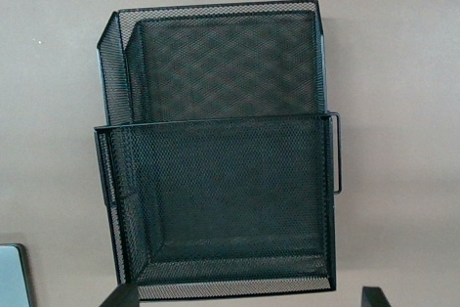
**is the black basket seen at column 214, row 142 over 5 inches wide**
yes

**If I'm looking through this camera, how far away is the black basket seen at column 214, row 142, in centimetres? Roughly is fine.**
54 centimetres or so.

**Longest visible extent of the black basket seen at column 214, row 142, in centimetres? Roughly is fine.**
close to 37 centimetres

